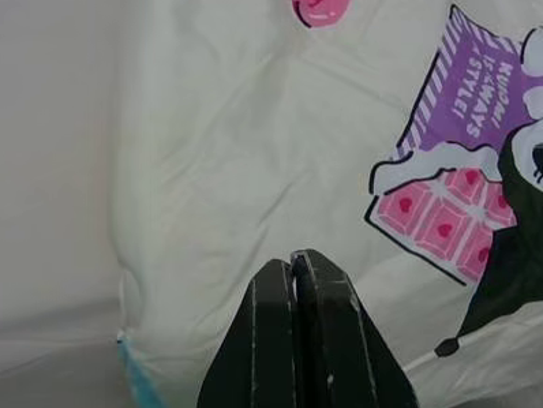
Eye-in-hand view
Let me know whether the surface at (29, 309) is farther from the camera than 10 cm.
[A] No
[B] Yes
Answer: B
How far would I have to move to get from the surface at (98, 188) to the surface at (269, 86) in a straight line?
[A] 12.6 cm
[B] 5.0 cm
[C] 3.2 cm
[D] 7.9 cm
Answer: A
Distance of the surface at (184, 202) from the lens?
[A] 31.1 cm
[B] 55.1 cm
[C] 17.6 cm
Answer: A
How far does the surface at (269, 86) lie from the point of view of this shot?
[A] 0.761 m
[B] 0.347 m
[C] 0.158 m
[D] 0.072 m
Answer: B
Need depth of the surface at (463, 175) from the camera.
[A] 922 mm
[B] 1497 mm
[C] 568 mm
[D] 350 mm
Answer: D
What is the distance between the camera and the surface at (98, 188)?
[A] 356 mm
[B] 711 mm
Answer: A
